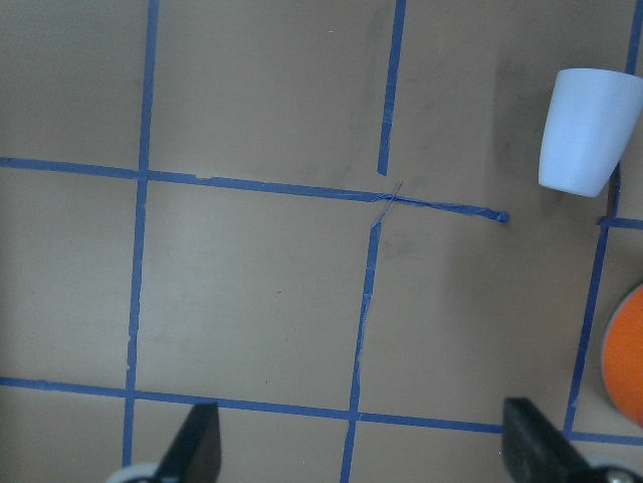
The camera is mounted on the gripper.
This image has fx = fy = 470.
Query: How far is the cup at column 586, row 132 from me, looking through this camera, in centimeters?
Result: About 41.1 cm.
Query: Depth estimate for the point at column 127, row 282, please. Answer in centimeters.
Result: About 49.5 cm.
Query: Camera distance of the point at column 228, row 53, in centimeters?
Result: About 46.5 cm.
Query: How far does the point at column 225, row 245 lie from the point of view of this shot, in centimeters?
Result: About 48.9 cm.
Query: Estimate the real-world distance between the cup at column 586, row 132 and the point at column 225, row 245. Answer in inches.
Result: About 14.1 in.
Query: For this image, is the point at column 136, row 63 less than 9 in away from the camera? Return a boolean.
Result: False
